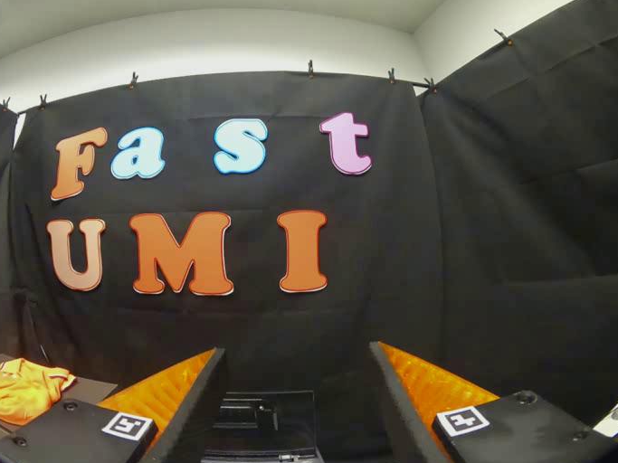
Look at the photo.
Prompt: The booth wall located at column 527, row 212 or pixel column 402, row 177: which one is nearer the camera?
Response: the booth wall located at column 527, row 212

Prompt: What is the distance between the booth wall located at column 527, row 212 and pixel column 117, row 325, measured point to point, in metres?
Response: around 1.563 metres

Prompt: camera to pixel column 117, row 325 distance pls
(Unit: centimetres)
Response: around 90.1 centimetres

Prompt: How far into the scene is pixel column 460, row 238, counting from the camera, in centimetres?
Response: around 101.7 centimetres

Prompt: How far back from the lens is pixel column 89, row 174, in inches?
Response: around 35.9 inches

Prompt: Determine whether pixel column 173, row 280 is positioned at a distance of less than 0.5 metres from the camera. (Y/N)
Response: N

